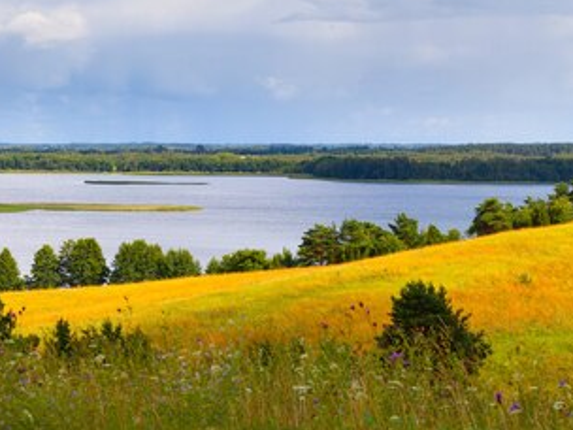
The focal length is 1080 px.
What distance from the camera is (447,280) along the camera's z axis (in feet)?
149

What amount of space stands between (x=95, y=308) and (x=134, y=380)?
1520 inches

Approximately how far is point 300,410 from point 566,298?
35.0 meters

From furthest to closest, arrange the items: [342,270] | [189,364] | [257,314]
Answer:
[342,270]
[257,314]
[189,364]

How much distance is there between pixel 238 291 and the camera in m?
48.4

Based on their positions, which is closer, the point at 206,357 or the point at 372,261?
the point at 206,357

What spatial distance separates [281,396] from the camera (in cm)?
740

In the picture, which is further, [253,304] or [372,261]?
[372,261]

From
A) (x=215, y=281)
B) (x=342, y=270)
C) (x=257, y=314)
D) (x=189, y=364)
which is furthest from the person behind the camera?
(x=215, y=281)

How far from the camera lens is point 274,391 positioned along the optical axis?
24.2 ft

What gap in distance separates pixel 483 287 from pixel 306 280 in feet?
29.2

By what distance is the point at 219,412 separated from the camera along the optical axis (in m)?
6.98

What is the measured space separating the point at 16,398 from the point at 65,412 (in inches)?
20.6

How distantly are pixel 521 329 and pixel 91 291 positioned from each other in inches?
1196

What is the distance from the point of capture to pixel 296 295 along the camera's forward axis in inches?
1742

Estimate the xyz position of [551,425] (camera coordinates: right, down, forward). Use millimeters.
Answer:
(1627, 1296, 6767)

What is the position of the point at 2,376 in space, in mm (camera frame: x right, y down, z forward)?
(-2147, 1222, 8023)

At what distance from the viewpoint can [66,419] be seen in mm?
6556

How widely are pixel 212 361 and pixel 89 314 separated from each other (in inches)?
1325

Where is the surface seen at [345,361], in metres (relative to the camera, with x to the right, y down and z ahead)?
(0.47, 1.17, 8.66)

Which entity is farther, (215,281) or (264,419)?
(215,281)

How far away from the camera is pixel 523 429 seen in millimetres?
6655

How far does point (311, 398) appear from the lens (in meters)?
7.16
